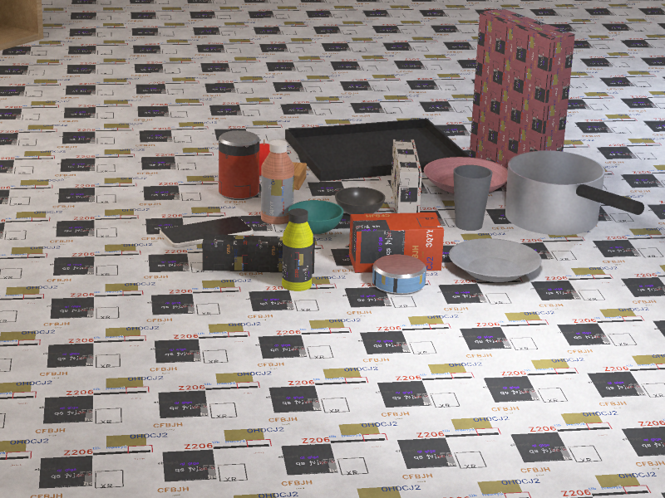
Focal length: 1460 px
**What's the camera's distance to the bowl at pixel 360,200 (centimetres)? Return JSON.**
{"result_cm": 263}

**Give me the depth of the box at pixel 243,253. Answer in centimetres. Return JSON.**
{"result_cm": 235}

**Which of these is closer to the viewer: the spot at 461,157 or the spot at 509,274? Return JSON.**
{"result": "spot at 509,274"}

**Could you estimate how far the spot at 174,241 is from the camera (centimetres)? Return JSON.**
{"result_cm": 244}

